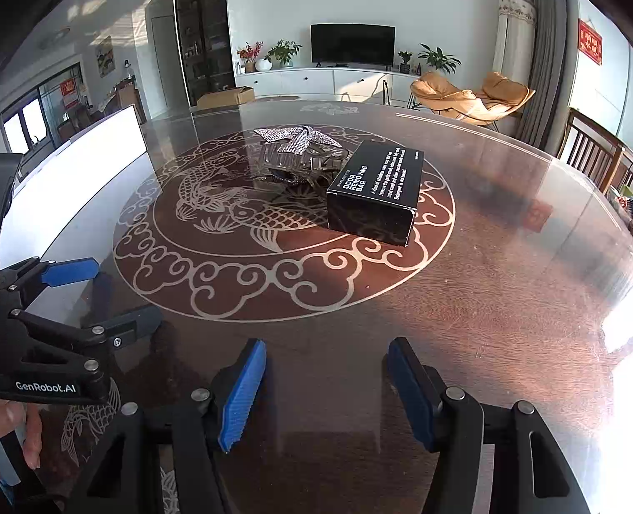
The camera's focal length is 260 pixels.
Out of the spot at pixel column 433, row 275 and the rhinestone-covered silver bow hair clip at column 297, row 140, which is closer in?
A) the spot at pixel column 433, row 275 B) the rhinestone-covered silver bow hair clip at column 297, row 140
A
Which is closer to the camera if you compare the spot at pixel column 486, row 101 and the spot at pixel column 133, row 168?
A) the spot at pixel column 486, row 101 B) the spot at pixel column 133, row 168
B
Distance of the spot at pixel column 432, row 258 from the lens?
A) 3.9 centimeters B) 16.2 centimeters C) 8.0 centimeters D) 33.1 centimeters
B
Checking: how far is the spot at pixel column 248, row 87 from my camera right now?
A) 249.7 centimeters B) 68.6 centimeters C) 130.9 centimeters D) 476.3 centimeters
A
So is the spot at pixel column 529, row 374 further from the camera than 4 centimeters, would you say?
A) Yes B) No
A
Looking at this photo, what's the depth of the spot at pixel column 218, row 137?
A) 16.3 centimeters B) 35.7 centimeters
B
